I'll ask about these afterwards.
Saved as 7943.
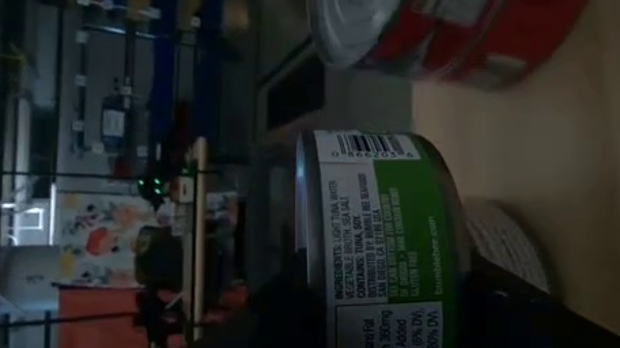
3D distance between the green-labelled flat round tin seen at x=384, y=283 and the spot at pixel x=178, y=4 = 461 cm
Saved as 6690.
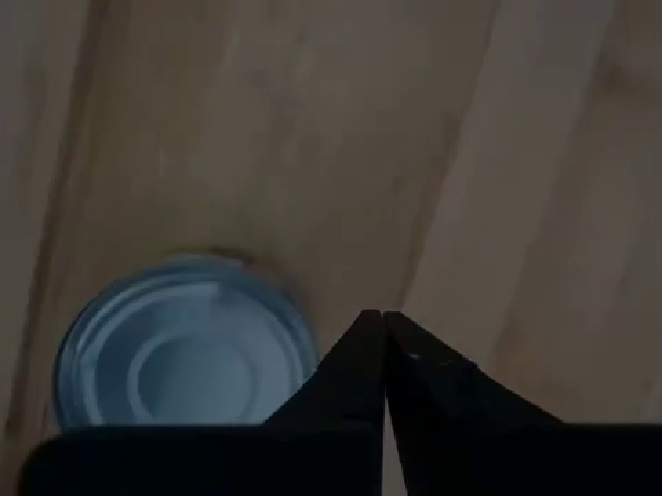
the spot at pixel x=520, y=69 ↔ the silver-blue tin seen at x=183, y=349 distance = 16 cm
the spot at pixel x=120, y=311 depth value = 16 cm
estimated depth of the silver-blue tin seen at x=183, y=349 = 17 cm
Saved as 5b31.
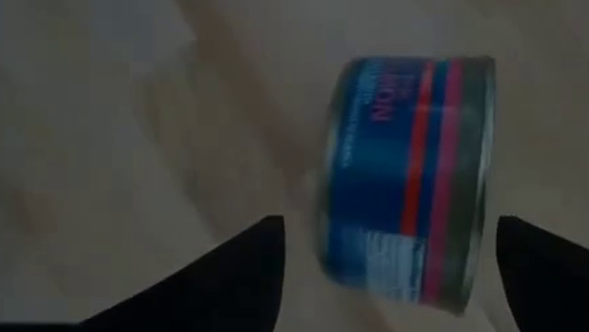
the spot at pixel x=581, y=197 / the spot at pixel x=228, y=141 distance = 16 cm
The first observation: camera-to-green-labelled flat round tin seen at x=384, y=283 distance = 8 cm
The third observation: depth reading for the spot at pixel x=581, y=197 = 18 cm
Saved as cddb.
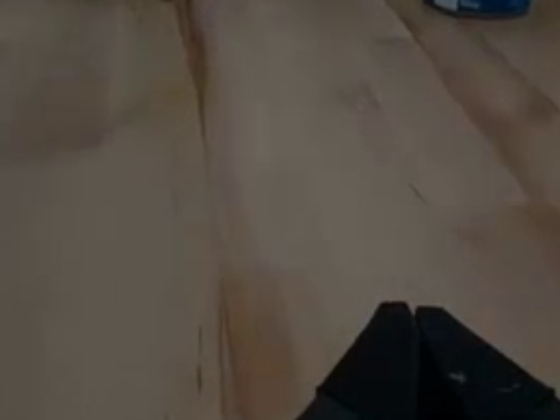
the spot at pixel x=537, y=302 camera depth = 23 cm
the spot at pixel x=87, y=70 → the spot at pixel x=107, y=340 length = 22 cm
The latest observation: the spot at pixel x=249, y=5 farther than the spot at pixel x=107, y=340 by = 25 cm
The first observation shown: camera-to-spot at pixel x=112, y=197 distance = 385 cm
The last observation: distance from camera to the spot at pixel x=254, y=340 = 23 cm
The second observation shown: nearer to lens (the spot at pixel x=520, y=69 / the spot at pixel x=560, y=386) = the spot at pixel x=520, y=69
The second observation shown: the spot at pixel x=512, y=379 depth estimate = 19 cm
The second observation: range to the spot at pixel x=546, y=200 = 18 cm
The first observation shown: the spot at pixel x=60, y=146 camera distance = 413 cm
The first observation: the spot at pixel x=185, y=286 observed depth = 254 cm
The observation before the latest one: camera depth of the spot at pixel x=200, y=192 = 22 cm
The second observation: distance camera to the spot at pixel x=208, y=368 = 17 cm
